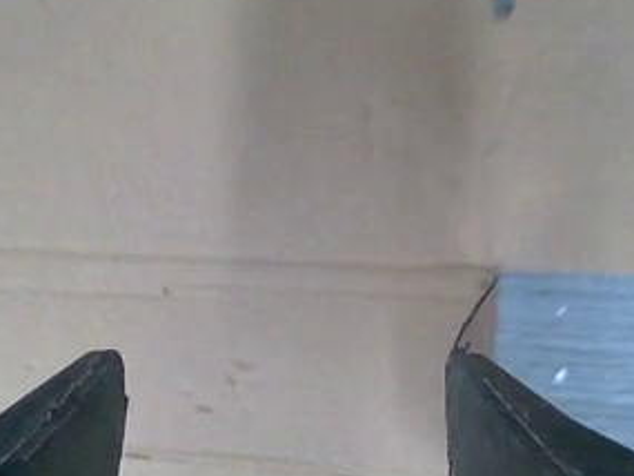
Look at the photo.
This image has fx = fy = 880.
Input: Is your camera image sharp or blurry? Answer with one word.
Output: Blurry
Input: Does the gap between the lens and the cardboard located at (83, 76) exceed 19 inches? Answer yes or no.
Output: no
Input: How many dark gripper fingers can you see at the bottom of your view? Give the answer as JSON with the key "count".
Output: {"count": 2}
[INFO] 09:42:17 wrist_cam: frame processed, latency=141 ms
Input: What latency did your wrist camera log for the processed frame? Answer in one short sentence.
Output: The logged latency was 141 ms.
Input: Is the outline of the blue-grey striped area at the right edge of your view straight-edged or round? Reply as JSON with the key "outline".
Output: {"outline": "straight-edged"}
